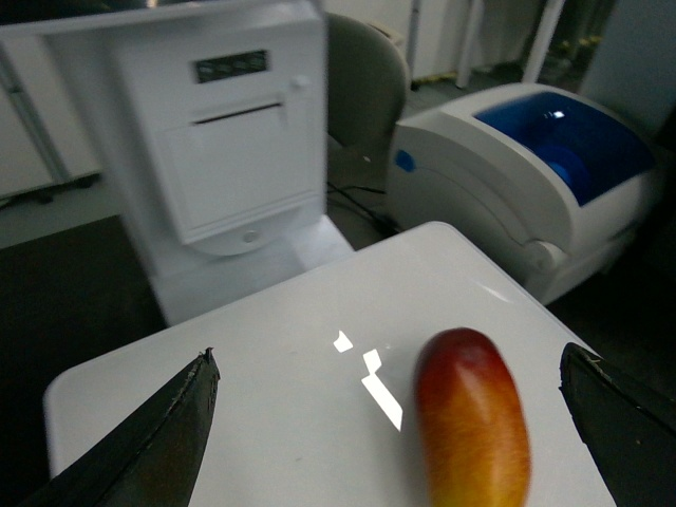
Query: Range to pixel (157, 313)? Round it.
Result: 17 in
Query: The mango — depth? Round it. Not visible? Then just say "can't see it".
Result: 9 in
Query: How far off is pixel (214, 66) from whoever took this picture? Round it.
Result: 10 in
